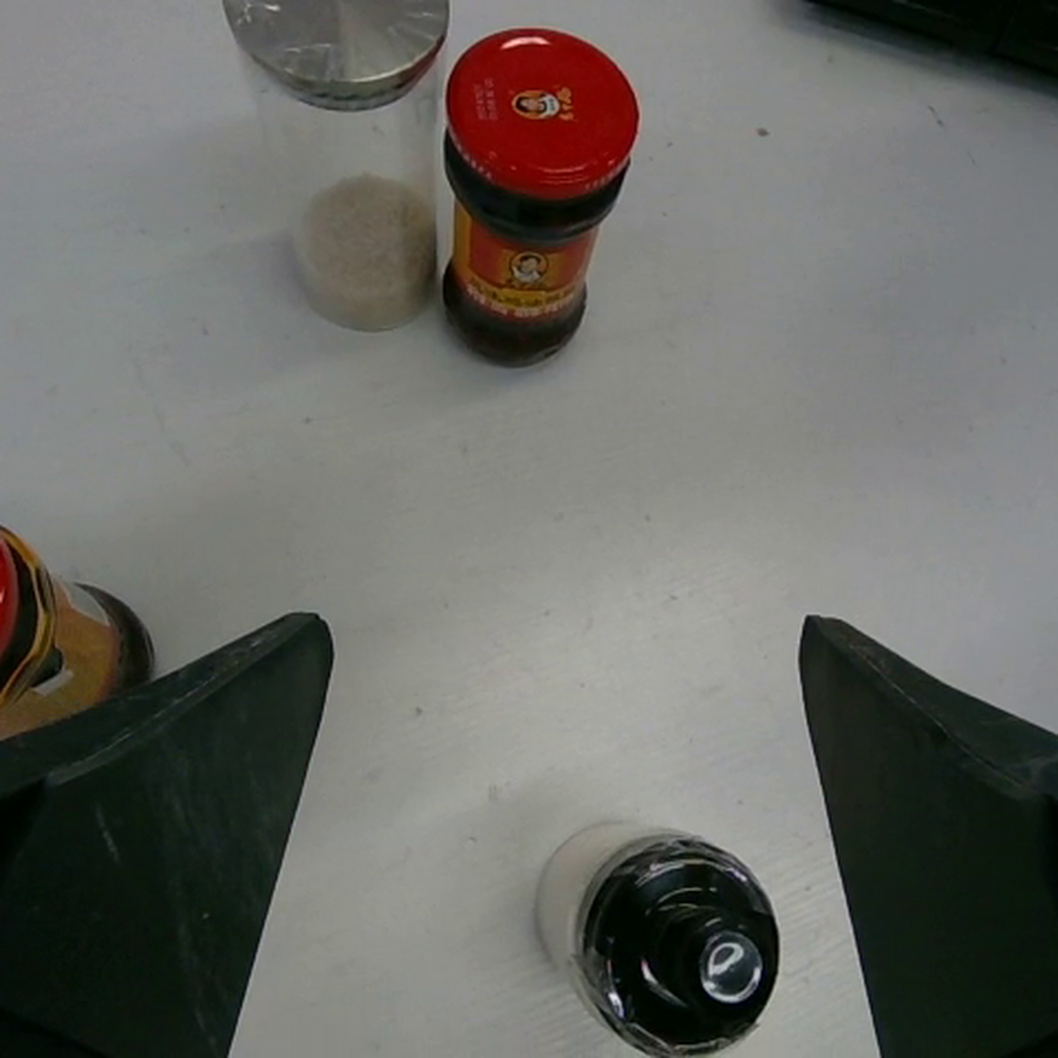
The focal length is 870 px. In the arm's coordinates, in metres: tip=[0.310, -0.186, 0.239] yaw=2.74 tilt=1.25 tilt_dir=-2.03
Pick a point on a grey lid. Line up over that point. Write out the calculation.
Grey lid: pixel (336, 54)
Going straight down, the gripper lands at: (477, 764)
Error right in the picture ≈ -0.064 m
Error up in the picture ≈ 0.193 m
Picture right, in the arm's axes = (cos(yaw), sin(yaw)) = (cos(2.74), sin(2.74)) = (-0.920, 0.391)
Picture up, in the arm's axes = (-sin(yaw), cos(yaw)) = (-0.391, -0.920)
Move = error right · picture right + error up · picture up = -0.064 · (-0.920, 0.391) + 0.193 · (-0.391, -0.920) = (-0.017, -0.203) m
Target = tip + move = (0.310, -0.186) + (-0.017, -0.203) = (0.293, -0.389) m
Distance to move = √((-0.017)² + (-0.203)²) = 0.204 m
Already lined up (within 0.02 m)? 0.204 ≥ 0.02, so no
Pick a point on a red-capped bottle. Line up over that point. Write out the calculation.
Red-capped bottle: pixel (543, 109)
Going straight down, the gripper lands at: (477, 764)
Error right in the picture ≈ 0.002 m
Error up in the picture ≈ 0.201 m
Picture right, in the arm's axes = (cos(yaw), sin(yaw)) = (cos(2.74), sin(2.74)) = (-0.920, 0.391)
Picture up, in the arm's axes = (-sin(yaw), cos(yaw)) = (-0.391, -0.920)
Move = error right · picture right + error up · picture up = 0.002 · (-0.920, 0.391) + 0.201 · (-0.391, -0.920) = (-0.080, -0.184) m
Target = tip + move = (0.310, -0.186) + (-0.080, -0.184) = (0.230, -0.370) m
Distance to move = √((-0.080)² + (-0.184)²) = 0.201 m
Already lined up (within 0.02 m)? 0.201 ≥ 0.02, so no
